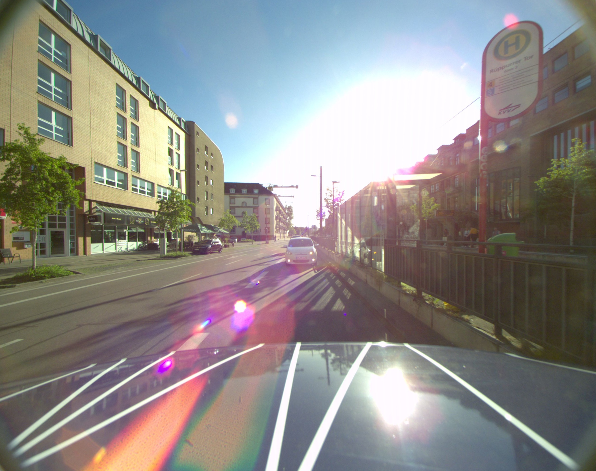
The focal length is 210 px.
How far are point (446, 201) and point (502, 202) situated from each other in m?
9.22

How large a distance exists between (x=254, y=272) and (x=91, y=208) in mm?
17539

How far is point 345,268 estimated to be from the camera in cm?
858

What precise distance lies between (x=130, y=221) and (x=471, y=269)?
1033 inches

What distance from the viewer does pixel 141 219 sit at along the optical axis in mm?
22127

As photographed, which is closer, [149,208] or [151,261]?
[151,261]

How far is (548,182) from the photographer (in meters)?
10.8

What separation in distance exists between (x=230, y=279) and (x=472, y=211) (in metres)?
34.0

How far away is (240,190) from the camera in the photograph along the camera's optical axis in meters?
69.1

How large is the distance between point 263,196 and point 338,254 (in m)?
60.8

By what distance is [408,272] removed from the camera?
3836 millimetres

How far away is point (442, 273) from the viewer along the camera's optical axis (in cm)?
295

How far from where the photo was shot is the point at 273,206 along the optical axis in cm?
6971

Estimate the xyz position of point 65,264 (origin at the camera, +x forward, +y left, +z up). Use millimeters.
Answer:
(13489, 15032, -1727)

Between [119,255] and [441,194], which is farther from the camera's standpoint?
[441,194]

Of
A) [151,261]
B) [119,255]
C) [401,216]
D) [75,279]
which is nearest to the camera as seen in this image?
[75,279]

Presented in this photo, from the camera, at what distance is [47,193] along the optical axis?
8918 millimetres

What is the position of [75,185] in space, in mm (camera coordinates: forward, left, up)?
(10092, 10801, 2497)

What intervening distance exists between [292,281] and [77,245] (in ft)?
65.8

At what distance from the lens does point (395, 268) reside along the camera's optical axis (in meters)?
4.43

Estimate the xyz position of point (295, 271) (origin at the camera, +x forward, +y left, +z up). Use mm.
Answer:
(9904, 188, -1613)

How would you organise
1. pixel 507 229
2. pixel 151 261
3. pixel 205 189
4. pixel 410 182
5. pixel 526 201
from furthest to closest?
pixel 205 189 > pixel 507 229 > pixel 526 201 > pixel 151 261 > pixel 410 182

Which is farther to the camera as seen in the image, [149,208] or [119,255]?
[149,208]
